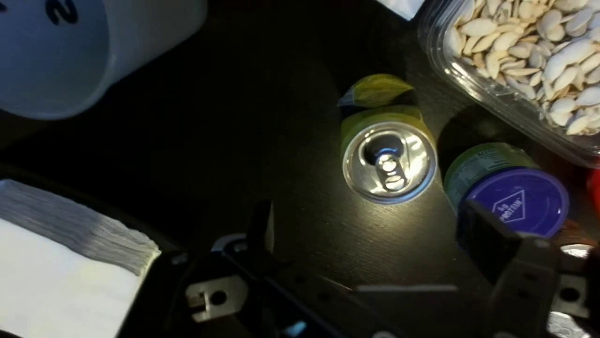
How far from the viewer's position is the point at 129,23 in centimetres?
18.9

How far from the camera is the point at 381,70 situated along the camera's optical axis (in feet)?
1.029

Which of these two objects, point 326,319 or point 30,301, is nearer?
point 326,319

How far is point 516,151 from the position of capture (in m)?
0.309

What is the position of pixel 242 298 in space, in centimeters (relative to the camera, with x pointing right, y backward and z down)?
(-2.0, -11.7, 4.3)

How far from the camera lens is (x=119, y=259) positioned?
1.218 feet

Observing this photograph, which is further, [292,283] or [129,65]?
[129,65]

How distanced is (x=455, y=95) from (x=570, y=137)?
9.4 centimetres

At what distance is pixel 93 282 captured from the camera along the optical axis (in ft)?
1.275

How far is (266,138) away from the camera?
35.9cm

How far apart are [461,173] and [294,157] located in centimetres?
16.3

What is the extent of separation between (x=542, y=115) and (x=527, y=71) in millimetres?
38

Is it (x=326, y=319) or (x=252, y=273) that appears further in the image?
(x=252, y=273)

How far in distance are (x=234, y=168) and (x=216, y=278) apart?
27.5 cm

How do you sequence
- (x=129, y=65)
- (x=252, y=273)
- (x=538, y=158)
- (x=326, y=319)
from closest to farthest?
(x=326, y=319), (x=252, y=273), (x=129, y=65), (x=538, y=158)

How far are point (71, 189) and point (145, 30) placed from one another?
25.9 cm

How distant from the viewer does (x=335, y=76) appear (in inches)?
12.64

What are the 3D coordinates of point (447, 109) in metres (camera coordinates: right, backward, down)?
(0.137, -0.324, -0.058)

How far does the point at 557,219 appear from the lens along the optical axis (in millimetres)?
287

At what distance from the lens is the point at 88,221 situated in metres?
0.372

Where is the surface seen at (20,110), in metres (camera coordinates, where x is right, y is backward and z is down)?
(-0.155, -0.190, -0.033)

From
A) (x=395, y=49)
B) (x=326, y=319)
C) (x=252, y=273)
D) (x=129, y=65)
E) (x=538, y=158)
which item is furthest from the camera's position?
(x=538, y=158)

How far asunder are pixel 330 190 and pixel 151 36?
0.758 feet
